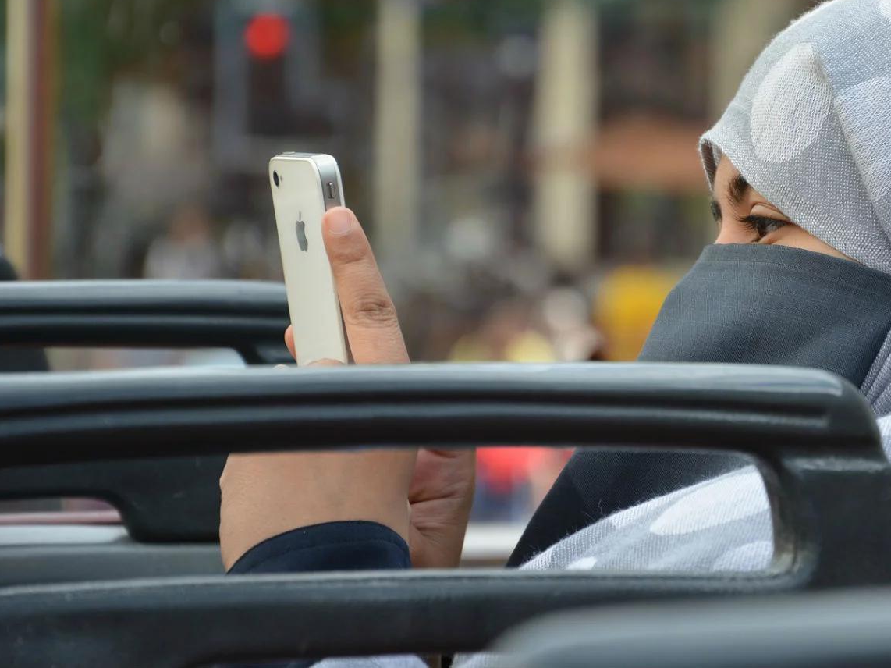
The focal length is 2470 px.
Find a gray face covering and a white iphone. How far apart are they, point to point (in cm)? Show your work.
Gray face covering: at (727, 332), depth ~ 117.2 cm
White iphone: at (307, 251), depth ~ 113.2 cm
Difference in the image plane ~ 19.8 cm
Depth difference = 117.2 - 113.2 = 4.0 cm
Distance = sqrt(difference in the image plane**2 + depth difference**2) = sqrt(19.8**2 + 4.0**2) = 20.2 cm
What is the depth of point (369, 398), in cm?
89.5
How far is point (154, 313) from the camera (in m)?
1.325
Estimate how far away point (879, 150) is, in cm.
117.7
